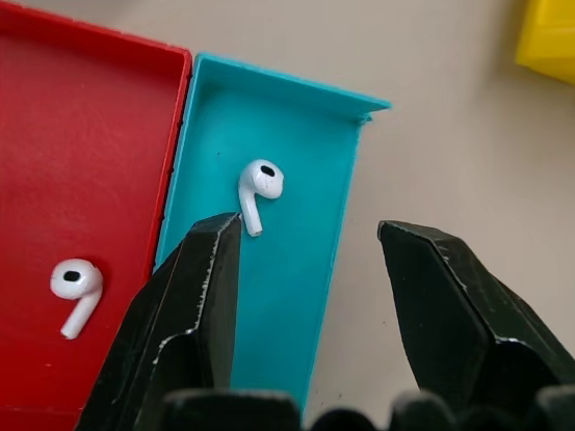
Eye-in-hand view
distance camera to the earbud @ (x=255, y=189) - 162mm
the red tray @ (x=59, y=143) camera range - 153mm
Euclidean the earbud @ (x=255, y=189)–the blue tray @ (x=299, y=267) - 38mm
depth to pixel (x=121, y=64) - 151mm
pixel (x=3, y=403) depth (from camera) - 155mm
est. distance pixel (x=116, y=344) to the red tray @ (x=59, y=143) - 119mm
